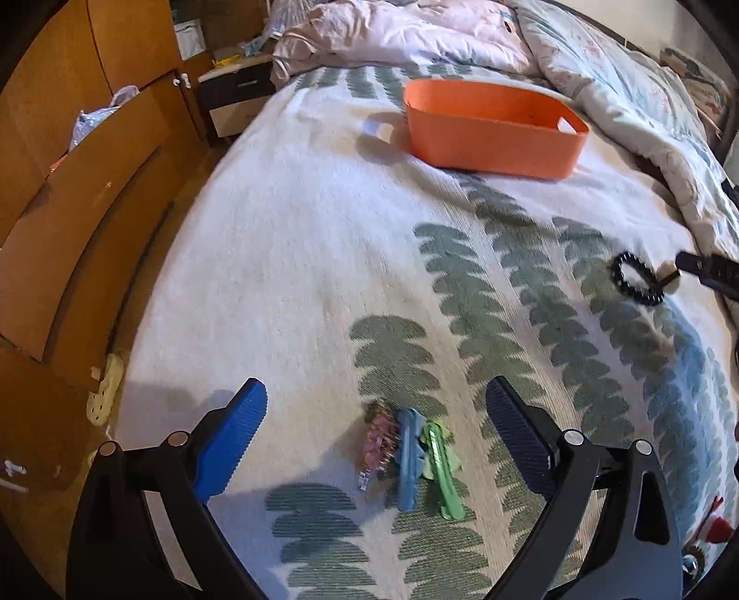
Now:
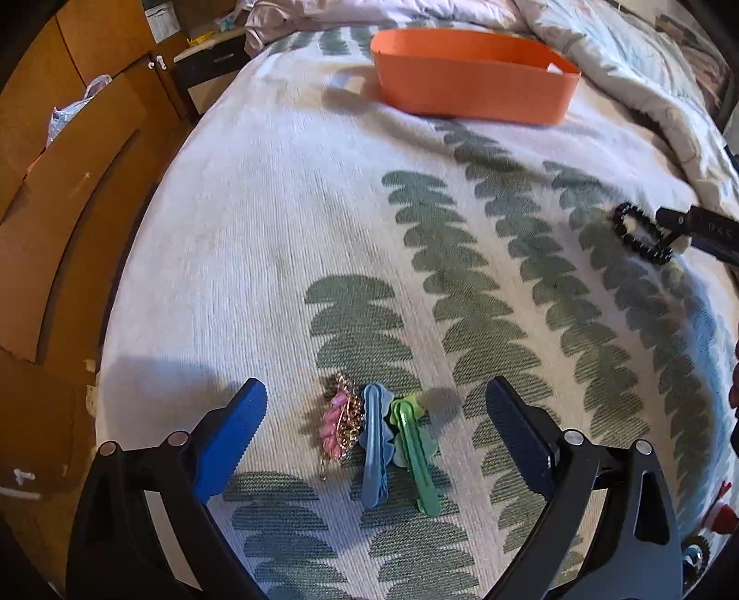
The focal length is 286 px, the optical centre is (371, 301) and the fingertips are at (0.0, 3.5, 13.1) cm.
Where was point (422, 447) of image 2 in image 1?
[448, 462]
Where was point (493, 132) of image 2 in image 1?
[510, 188]
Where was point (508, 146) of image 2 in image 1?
[523, 203]
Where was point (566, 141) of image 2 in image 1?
[573, 194]
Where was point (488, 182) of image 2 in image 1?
[505, 236]
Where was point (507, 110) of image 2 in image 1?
[522, 166]
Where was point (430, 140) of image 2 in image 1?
[455, 195]
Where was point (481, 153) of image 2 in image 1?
[500, 210]
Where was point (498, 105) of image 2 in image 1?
[514, 161]
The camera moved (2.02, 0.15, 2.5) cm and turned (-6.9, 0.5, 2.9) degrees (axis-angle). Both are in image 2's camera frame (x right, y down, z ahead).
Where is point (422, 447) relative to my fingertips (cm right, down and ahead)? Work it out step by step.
Match in image 1: (448, 462)
Lens distortion: too large to triangulate
Estimated depth ≈ 11.4 cm
Right of the camera ≈ 2.3 cm
Down from the camera ≈ 6.5 cm
Offset = (right, down, depth) - fingertips = (2.3, 6.5, 11.4) - (0.0, 3.5, 13.1) = (2.3, 3.0, -1.7) cm
Between the fingers? no
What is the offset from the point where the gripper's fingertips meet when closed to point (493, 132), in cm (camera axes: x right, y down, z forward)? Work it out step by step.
Match in image 1: (510, 188)
Lens distortion: too large to triangulate
Estimated depth ≈ 19.9 cm
Right of the camera ≈ 10.6 cm
Down from the camera ≈ -14.6 cm
Offset = (right, down, depth) - fingertips = (10.6, -14.6, 19.9) - (0.0, 3.5, 13.1) = (10.6, -18.1, 6.8) cm
Between the fingers? no
